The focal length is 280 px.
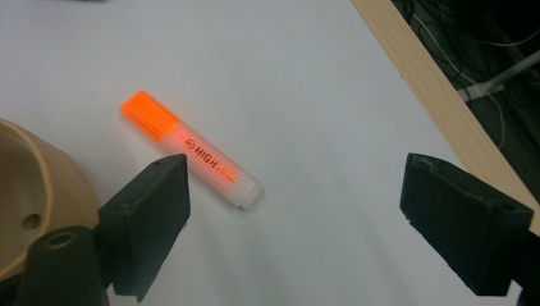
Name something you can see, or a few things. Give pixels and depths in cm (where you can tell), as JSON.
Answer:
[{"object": "tan round holder", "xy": [27, 196], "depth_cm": 17.1}, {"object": "orange highlighter", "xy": [191, 151]}]

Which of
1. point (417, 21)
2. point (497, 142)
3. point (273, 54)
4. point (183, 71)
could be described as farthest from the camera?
point (417, 21)

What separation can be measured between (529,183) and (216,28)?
154.7 centimetres

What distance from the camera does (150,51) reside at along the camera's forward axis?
23.6 centimetres

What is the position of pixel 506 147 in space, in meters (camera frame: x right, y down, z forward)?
(1.081, -0.024, 1.265)

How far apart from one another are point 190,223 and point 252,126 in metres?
0.09

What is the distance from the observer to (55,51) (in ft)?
0.70

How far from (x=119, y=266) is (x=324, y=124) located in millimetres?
217

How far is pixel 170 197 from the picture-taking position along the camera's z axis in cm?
8.3

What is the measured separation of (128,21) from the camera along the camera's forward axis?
0.791 ft

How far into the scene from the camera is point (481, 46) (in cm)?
136.2

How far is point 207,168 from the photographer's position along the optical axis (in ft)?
0.65

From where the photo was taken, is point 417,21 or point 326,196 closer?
point 326,196

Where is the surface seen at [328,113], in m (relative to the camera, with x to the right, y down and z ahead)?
(0.055, -0.038, 0.263)

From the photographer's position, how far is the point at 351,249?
220 mm

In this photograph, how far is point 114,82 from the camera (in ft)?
0.71

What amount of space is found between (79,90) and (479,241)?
25.0 centimetres

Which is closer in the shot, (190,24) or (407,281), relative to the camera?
(407,281)
